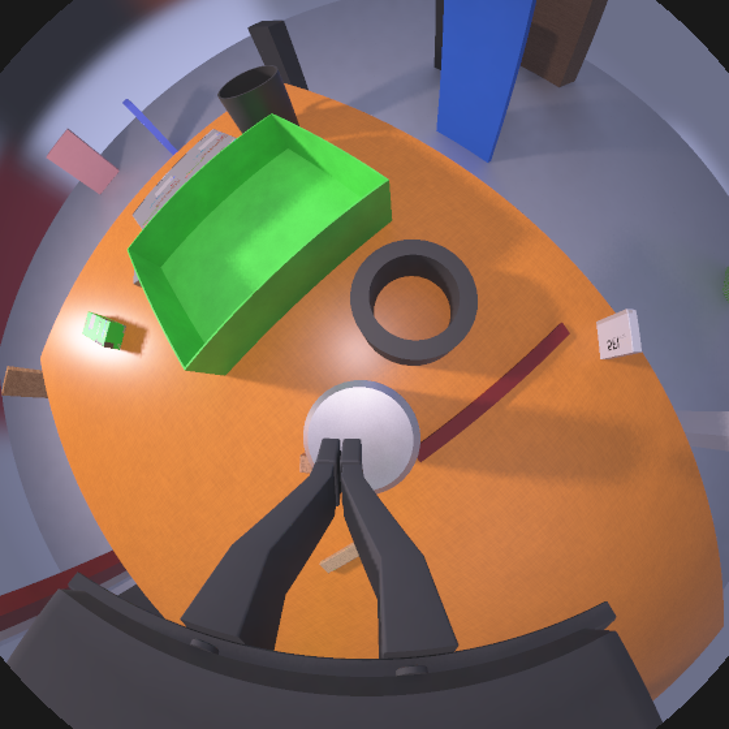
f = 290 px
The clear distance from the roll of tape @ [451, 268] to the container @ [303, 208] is 3.7 cm.
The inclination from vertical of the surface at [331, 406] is 89°.
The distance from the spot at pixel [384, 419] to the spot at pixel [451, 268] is 15.0 cm.
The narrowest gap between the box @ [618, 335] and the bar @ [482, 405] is 4.5 cm.
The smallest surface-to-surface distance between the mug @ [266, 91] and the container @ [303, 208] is 1.4 cm.
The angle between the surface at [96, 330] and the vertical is 90°.
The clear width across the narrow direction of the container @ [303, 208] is 20.4 cm.
